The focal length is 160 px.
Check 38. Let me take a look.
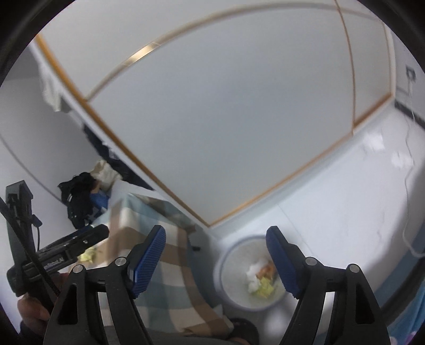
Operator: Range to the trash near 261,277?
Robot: Roughly 0.481 meters
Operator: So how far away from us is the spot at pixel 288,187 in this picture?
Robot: Roughly 0.610 meters
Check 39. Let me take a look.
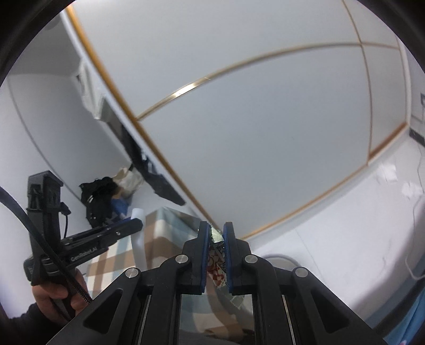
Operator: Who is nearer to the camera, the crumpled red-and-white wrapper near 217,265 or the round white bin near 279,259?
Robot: The crumpled red-and-white wrapper
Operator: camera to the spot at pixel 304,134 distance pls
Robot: Roughly 0.404 meters
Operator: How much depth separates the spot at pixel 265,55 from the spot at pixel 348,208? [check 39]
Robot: Roughly 0.303 meters
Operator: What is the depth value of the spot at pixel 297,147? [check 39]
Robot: Roughly 0.426 meters
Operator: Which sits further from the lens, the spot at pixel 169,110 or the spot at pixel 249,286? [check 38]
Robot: The spot at pixel 249,286
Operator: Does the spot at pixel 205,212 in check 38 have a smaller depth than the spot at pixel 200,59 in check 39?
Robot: No
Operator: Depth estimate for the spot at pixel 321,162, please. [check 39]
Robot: Roughly 0.475 meters
